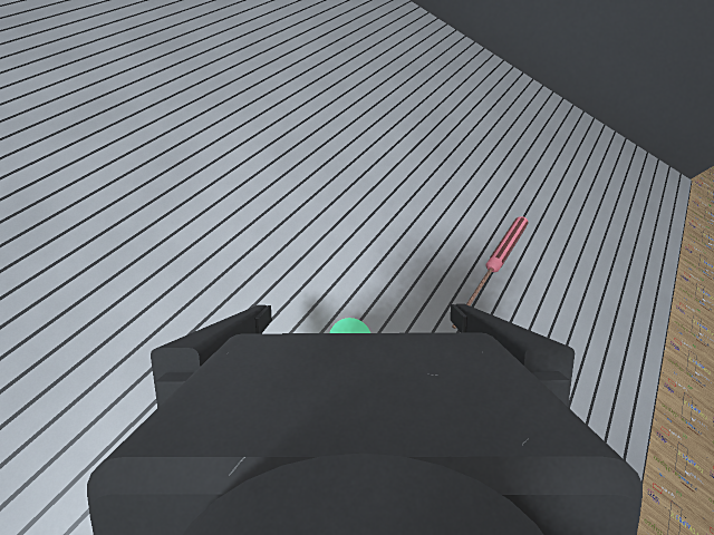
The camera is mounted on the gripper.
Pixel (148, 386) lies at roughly 7.5 inches from the camera.
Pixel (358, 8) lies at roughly 16.8 inches from the camera.
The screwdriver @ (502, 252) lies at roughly 10.9 inches from the camera.
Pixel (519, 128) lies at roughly 15.1 inches from the camera.
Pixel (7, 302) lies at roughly 7.6 inches from the camera.
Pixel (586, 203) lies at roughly 13.7 inches from the camera.
